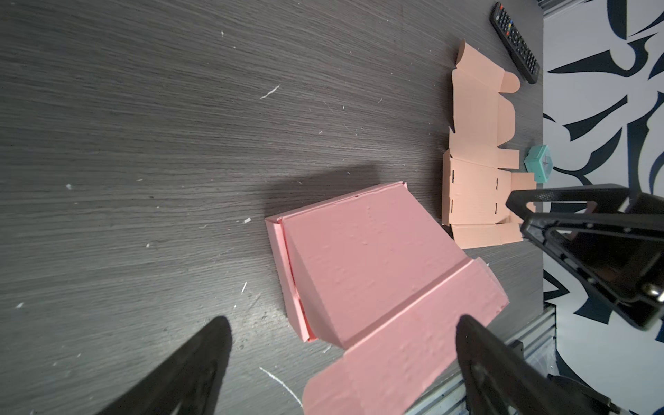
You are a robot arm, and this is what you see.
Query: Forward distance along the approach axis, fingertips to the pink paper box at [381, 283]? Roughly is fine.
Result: 7cm
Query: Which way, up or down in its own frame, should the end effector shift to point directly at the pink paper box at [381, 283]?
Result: Down
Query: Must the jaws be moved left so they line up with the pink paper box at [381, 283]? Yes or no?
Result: No
